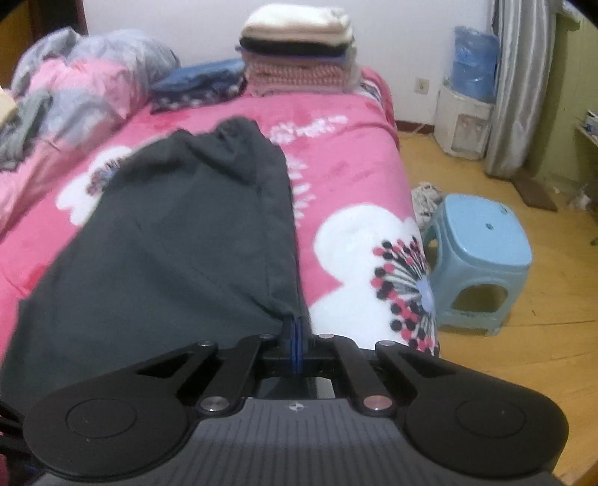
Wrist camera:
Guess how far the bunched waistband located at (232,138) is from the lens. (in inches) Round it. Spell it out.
Thirteen inches

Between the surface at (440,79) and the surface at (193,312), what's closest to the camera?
The surface at (193,312)

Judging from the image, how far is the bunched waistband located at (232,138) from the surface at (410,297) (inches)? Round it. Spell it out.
Eleven inches

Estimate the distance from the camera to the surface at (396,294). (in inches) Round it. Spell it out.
Eight inches

